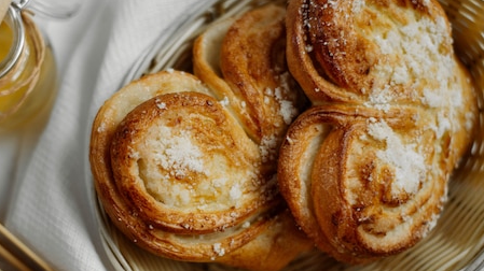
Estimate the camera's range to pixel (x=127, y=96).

0.426 meters

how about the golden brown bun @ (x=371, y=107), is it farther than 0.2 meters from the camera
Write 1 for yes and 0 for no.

1

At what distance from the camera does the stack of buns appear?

0.411 meters

